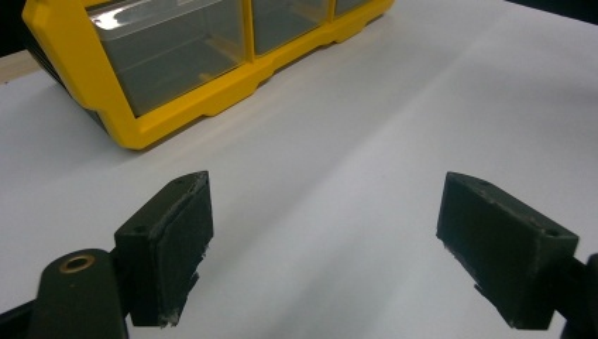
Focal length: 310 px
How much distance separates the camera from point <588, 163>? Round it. 26 centimetres
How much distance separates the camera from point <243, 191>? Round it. 23 centimetres
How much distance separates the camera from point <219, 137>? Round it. 26 centimetres
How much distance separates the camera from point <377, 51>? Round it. 36 centimetres
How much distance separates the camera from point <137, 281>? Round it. 7 centimetres
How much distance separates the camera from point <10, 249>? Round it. 19 centimetres
